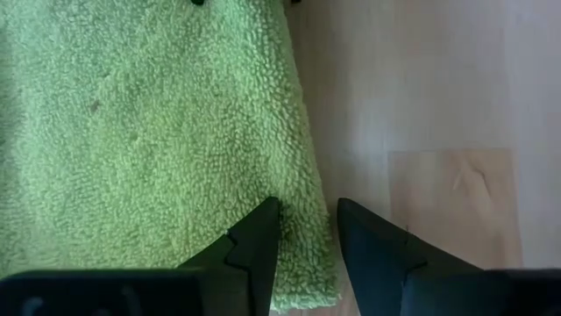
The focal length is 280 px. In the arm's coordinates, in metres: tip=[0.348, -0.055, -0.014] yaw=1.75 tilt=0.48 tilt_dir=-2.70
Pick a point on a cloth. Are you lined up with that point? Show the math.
Cloth: at (158, 132)
Spot straight below the gripper: (309, 210)
Error right in the image ≈ -0.057 m
Error up in the image ≈ 0.030 m
Image right, in the arm's axes = (cos(yaw), sin(yaw)) = (cos(1.75), sin(1.75)) = (-0.178, 0.984)
Image up, in the arm's axes = (-sin(yaw), cos(yaw)) = (-0.984, -0.178)
Move = error right × image right + error up × image up = -0.057 × (-0.178, 0.984) + 0.030 × (-0.984, -0.178) = (-0.019, -0.061) m
Goal = tip + move = (0.348, -0.055) + (-0.019, -0.061) = (0.329, -0.116) m
Distance to move = √((-0.019)² + (-0.061)²) = 0.064 m
Lined up (within 0.02 m)? 0.064 ≥ 0.02, so no
